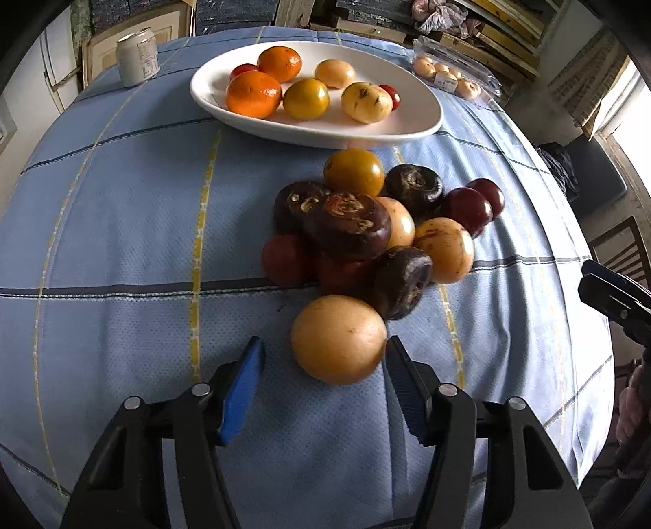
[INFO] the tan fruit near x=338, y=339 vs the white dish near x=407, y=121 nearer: tan fruit
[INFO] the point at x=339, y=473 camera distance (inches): 4.1
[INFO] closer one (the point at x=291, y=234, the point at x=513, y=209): point at x=291, y=234
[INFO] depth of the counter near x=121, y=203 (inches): 5.3
